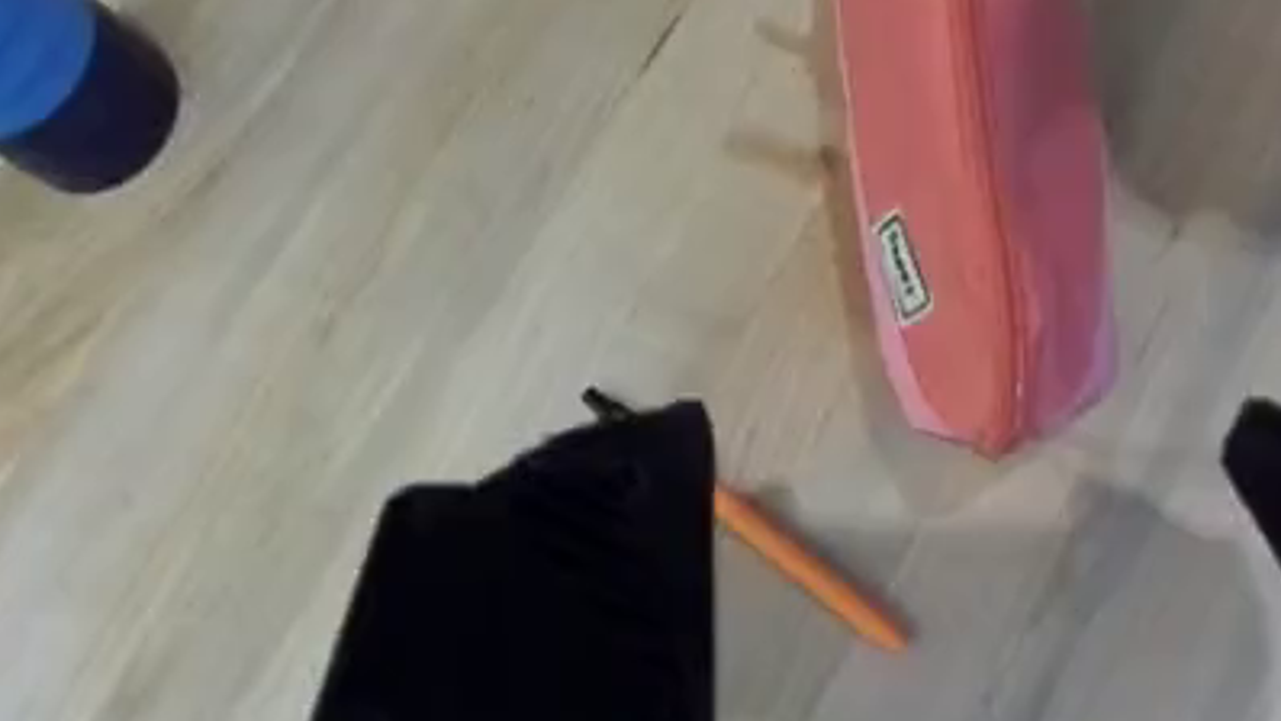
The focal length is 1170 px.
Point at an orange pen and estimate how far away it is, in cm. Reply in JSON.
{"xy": [809, 561], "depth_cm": 40.9}
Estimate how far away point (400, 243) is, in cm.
47.1
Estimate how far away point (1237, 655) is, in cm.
39.0
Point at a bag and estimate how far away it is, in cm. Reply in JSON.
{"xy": [976, 114], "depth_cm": 35.1}
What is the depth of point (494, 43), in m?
0.487
